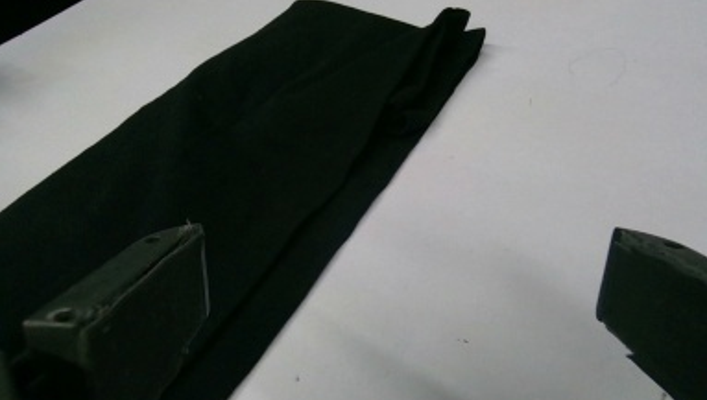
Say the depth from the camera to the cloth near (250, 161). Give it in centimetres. approx. 24.5 centimetres
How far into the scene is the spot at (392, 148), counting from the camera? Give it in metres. approx. 0.228 metres
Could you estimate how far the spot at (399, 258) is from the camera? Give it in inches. approx. 7.2 inches
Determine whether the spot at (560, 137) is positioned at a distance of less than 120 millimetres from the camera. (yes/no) no
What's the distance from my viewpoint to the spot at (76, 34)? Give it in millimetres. approx. 481 millimetres
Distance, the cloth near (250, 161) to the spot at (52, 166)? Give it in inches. approx. 6.7 inches
